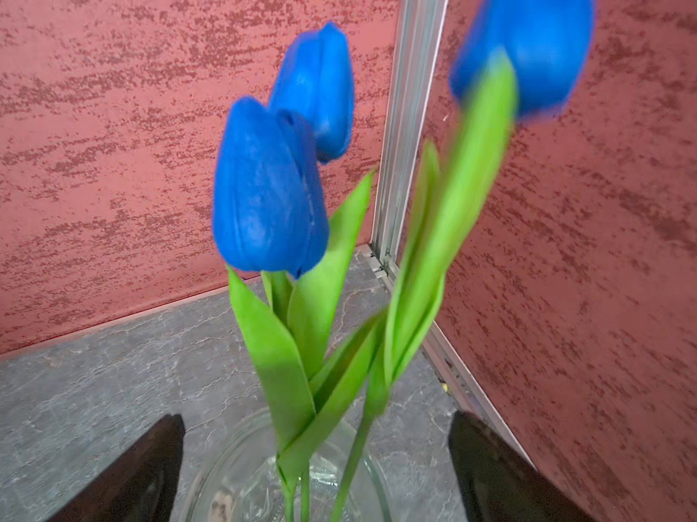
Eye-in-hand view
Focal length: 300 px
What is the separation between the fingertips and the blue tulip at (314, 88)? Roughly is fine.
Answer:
about 10cm
